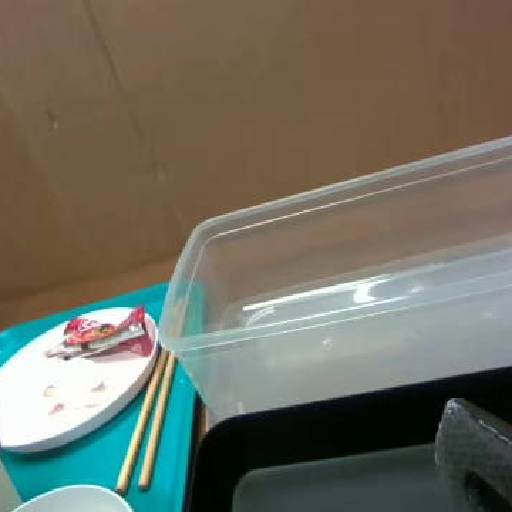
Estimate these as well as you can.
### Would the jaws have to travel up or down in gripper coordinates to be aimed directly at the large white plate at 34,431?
down

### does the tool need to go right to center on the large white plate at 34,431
No

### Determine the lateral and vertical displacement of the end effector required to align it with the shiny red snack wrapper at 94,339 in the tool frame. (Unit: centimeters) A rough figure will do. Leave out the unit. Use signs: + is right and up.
-13, -20

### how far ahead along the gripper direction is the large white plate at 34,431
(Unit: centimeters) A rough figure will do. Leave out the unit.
23

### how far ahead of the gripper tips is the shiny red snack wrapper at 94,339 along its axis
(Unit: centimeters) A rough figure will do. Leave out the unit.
32

